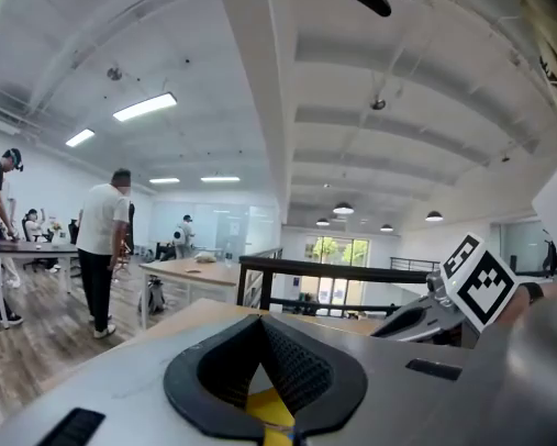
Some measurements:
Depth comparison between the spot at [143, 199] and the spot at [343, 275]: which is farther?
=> spot at [143, 199]
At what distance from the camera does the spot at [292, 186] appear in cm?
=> 594
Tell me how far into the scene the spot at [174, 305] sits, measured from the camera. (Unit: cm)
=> 207
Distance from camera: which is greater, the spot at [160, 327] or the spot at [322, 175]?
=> spot at [322, 175]
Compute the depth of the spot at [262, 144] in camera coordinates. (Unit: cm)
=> 421
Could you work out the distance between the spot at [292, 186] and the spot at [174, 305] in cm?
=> 512
